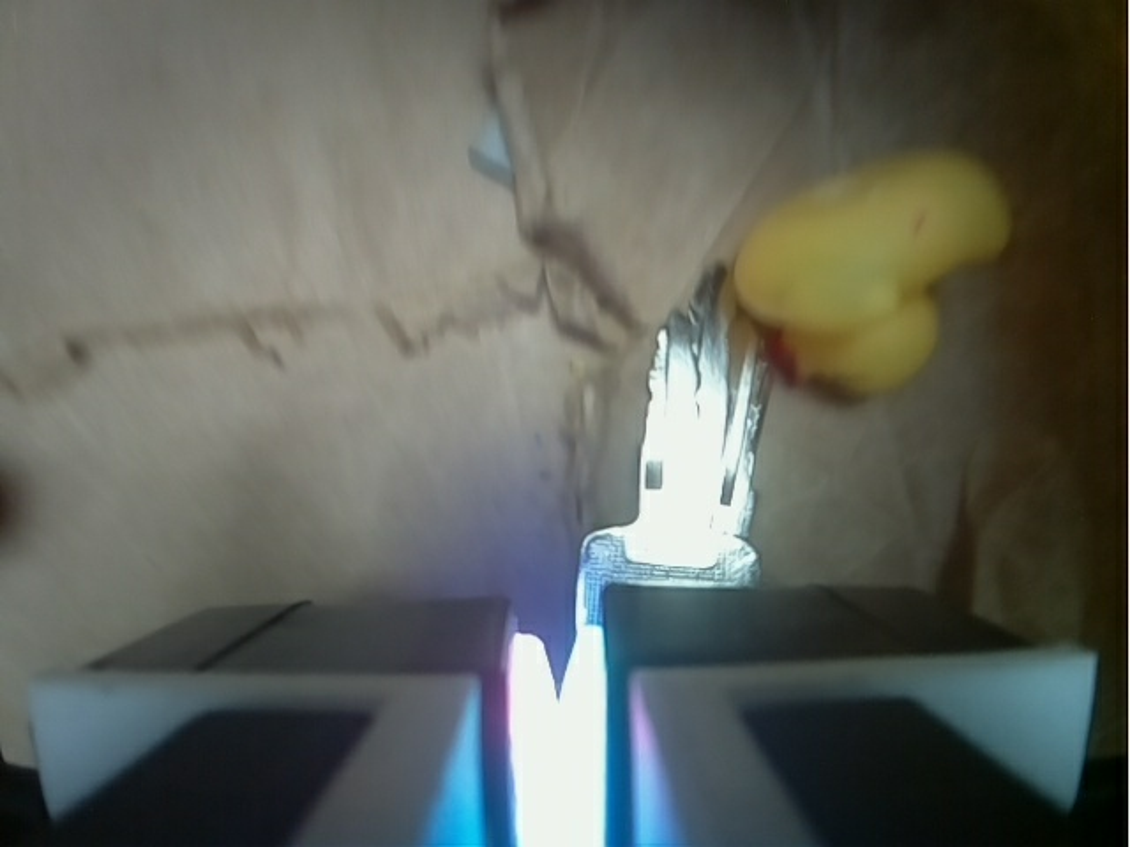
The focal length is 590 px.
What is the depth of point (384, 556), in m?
0.081
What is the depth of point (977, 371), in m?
0.089
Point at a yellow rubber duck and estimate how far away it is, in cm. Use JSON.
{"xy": [837, 272], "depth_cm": 6.9}
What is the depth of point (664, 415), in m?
0.088
